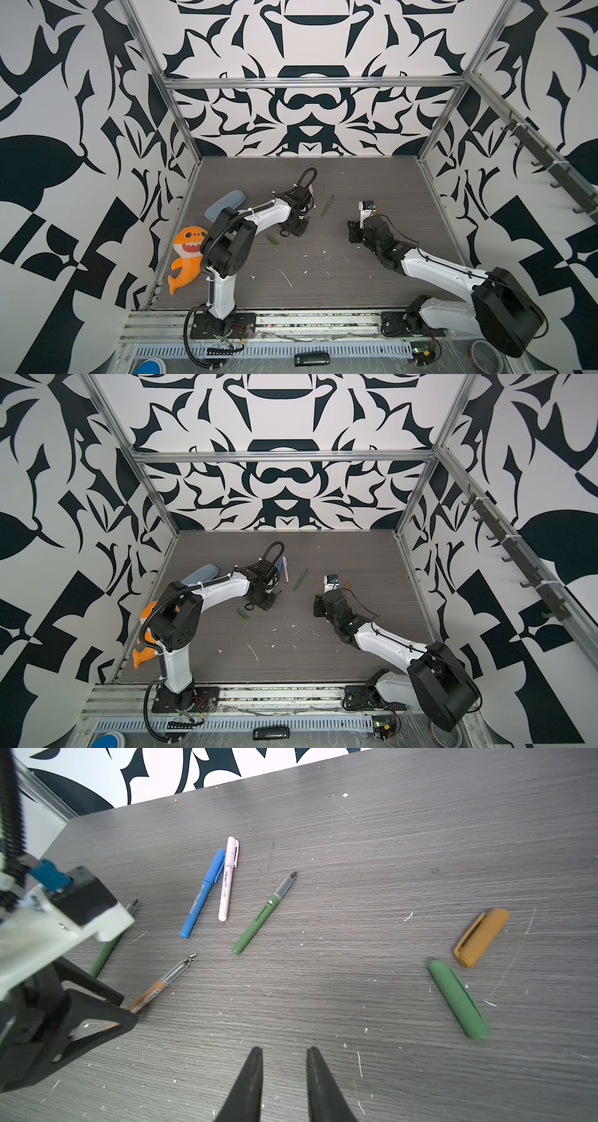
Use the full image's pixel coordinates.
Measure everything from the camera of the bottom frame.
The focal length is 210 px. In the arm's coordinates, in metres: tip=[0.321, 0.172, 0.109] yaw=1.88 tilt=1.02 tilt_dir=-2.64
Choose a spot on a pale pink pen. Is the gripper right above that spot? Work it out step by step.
Pale pink pen: pixel (228, 879)
Going straight down, the gripper lands at: (323, 1062)
Error right in the image ≈ -0.115 m
Error up in the image ≈ 0.207 m
Image right, in the arm's axes = (cos(yaw), sin(yaw)) = (cos(1.88), sin(1.88)) = (-0.304, 0.953)
Image up, in the arm's axes = (-sin(yaw), cos(yaw)) = (-0.953, -0.304)
Move = error right × image right + error up × image up = -0.115 × (-0.304, 0.953) + 0.207 × (-0.953, -0.304) = (-0.162, -0.173) m
Goal = tip + move = (0.321, 0.172) + (-0.162, -0.173) = (0.159, -0.001) m
Length of the move = √((-0.162)² + (-0.173)²) = 0.237 m
Lined up (within 0.02 m)? 0.237 ≥ 0.02, so no
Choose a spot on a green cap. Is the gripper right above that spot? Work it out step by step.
Green cap: pixel (460, 999)
Going straight down, the gripper lands at: (323, 1062)
Error right in the image ≈ 0.109 m
Error up in the image ≈ 0.040 m
Image right, in the arm's axes = (cos(yaw), sin(yaw)) = (cos(1.88), sin(1.88)) = (-0.304, 0.953)
Image up, in the arm's axes = (-sin(yaw), cos(yaw)) = (-0.953, -0.304)
Move = error right × image right + error up × image up = 0.109 × (-0.304, 0.953) + 0.040 × (-0.953, -0.304) = (-0.071, 0.092) m
Goal = tip + move = (0.321, 0.172) + (-0.071, 0.092) = (0.250, 0.264) m
Length of the move = √((-0.071)² + 0.092²) = 0.116 m
Lined up (within 0.02 m)? 0.116 ≥ 0.02, so no
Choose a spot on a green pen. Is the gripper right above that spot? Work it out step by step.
Green pen: pixel (262, 915)
Going straight down, the gripper lands at: (323, 1062)
Error right in the image ≈ -0.060 m
Error up in the image ≈ 0.141 m
Image right, in the arm's axes = (cos(yaw), sin(yaw)) = (cos(1.88), sin(1.88)) = (-0.304, 0.953)
Image up, in the arm's axes = (-sin(yaw), cos(yaw)) = (-0.953, -0.304)
Move = error right × image right + error up × image up = -0.060 × (-0.304, 0.953) + 0.141 × (-0.953, -0.304) = (-0.116, -0.100) m
Goal = tip + move = (0.321, 0.172) + (-0.116, -0.100) = (0.205, 0.072) m
Length of the move = √((-0.116)² + (-0.100)²) = 0.153 m
Lined up (within 0.02 m)? 0.153 ≥ 0.02, so no
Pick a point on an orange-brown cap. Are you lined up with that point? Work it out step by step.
Orange-brown cap: pixel (482, 937)
Going straight down, the gripper lands at: (323, 1062)
Error right in the image ≈ 0.142 m
Error up in the image ≈ 0.086 m
Image right, in the arm's axes = (cos(yaw), sin(yaw)) = (cos(1.88), sin(1.88)) = (-0.304, 0.953)
Image up, in the arm's axes = (-sin(yaw), cos(yaw)) = (-0.953, -0.304)
Move = error right × image right + error up × image up = 0.142 × (-0.304, 0.953) + 0.086 × (-0.953, -0.304) = (-0.125, 0.109) m
Goal = tip + move = (0.321, 0.172) + (-0.125, 0.109) = (0.196, 0.281) m
Length of the move = √((-0.125)² + 0.109²) = 0.166 m
Lined up (within 0.02 m)? 0.166 ≥ 0.02, so no
